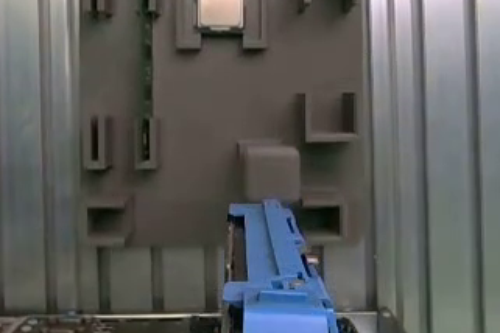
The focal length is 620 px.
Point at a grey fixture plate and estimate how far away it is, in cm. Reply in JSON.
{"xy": [223, 95], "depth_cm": 44.8}
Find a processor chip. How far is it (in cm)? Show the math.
Position in the image: (218, 5)
Opposite edges: (198, 7), (243, 7)
Apparent size = 243 - 198 = 45 px
Physical size ~ 3.2 cm
Depth = focal length * physical size / apparent size = 620 * 3.2 / 45 = 44.1 cm
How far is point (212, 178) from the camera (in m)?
0.45
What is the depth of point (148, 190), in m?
0.45
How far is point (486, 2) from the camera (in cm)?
46.0
